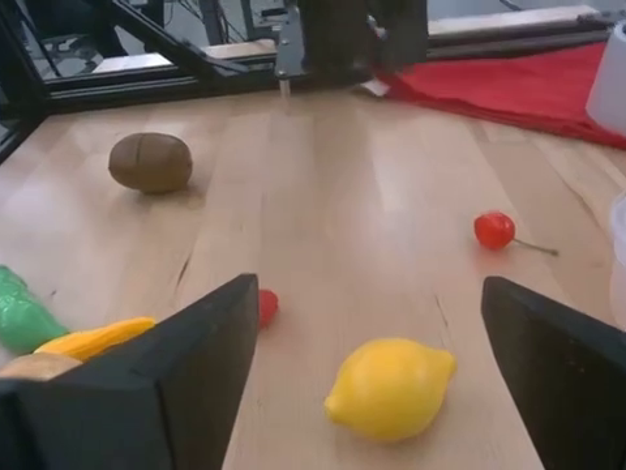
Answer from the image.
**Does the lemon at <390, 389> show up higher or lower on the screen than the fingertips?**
Lower

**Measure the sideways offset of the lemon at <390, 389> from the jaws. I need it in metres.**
Right 0.014 metres

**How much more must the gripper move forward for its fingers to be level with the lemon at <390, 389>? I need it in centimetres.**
4.7 centimetres

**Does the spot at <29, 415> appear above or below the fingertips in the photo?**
Below

